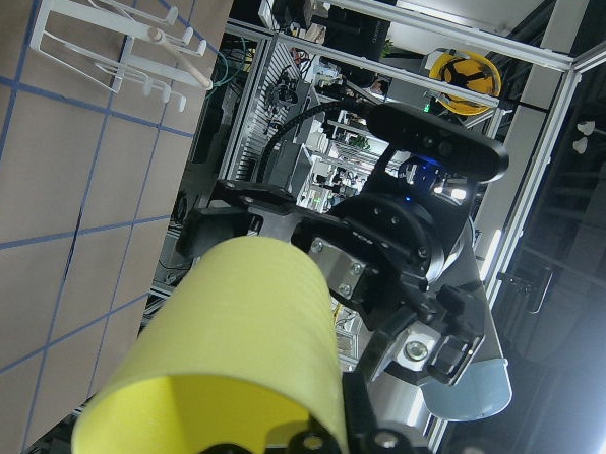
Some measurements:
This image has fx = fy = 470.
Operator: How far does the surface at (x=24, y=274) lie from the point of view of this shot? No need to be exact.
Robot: The camera is 31 inches from the surface at (x=24, y=274).
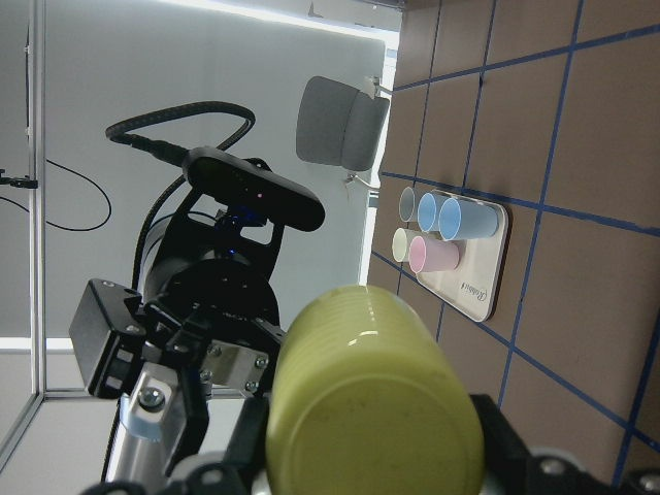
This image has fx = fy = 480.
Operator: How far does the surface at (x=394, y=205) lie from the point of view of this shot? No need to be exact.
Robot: The camera is 52 inches from the surface at (x=394, y=205).
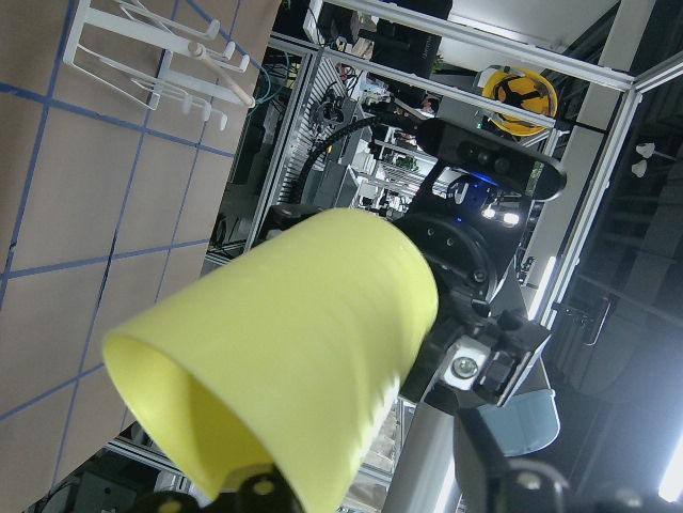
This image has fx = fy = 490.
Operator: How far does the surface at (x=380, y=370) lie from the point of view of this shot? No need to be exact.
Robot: The camera is 6 inches from the surface at (x=380, y=370).
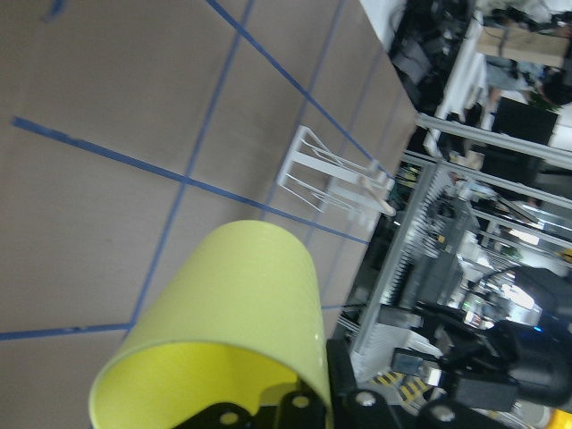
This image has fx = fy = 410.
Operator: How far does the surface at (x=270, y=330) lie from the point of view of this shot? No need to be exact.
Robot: The camera is 4 inches from the surface at (x=270, y=330).
